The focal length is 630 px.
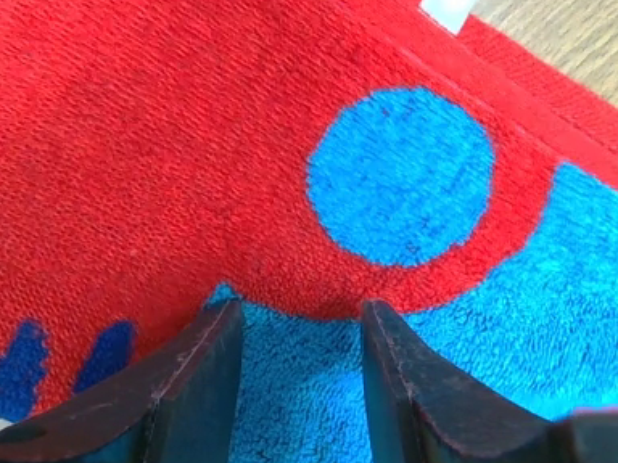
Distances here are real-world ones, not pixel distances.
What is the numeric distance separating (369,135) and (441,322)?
0.053m

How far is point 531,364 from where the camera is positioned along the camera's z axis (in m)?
0.173

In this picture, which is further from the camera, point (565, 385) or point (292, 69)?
point (565, 385)

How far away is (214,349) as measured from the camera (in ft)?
0.383

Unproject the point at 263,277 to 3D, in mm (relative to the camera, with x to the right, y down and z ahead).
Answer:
(-11, 11, 148)

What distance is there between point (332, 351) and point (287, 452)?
29 millimetres

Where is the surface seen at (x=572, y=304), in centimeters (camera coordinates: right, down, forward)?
(7.3, 2.0, 17.3)

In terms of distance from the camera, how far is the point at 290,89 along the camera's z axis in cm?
13.7

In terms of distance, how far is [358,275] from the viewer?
0.506 feet

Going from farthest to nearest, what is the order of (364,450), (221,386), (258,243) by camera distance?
(364,450) → (258,243) → (221,386)

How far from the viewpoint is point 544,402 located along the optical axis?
17.7 cm

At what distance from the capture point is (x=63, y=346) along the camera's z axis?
0.457 ft

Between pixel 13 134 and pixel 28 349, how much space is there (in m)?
0.046

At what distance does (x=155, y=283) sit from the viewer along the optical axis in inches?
5.58

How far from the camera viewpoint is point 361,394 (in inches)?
6.47

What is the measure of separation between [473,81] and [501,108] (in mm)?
10

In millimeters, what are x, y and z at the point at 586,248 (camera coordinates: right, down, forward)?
(75, 5, 168)

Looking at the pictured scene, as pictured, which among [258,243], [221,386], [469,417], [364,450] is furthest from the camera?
[364,450]

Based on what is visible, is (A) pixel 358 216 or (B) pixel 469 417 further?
(A) pixel 358 216

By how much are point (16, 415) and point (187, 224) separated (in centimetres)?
5.8

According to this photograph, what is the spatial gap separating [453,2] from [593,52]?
0.045m

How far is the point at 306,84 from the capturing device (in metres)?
0.138

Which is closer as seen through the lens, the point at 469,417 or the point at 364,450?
the point at 469,417
